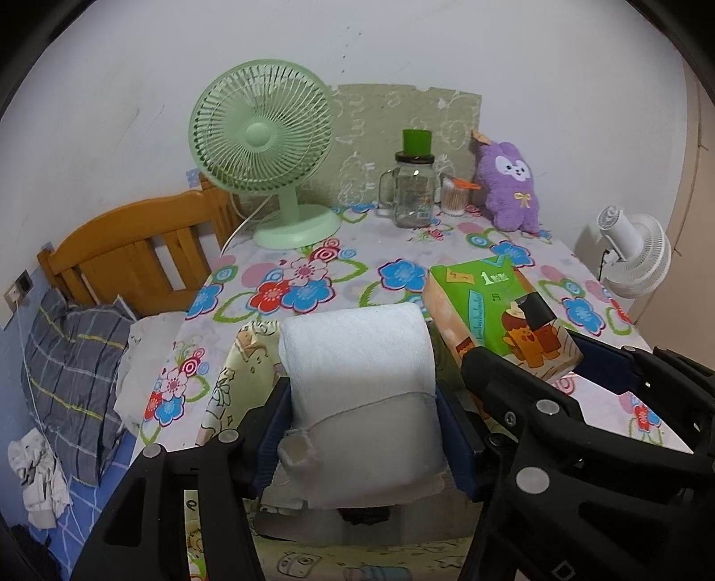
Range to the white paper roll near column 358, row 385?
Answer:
Approx. 96 mm
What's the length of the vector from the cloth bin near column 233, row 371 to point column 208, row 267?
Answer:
Approx. 614 mm
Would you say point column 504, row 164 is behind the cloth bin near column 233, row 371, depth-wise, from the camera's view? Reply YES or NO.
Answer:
YES
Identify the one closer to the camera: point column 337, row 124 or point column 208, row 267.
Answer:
Point column 337, row 124
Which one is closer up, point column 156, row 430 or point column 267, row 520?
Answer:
Point column 267, row 520
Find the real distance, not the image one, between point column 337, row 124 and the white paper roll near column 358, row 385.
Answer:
Approx. 565 mm
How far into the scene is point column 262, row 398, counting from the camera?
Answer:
Approx. 192 mm
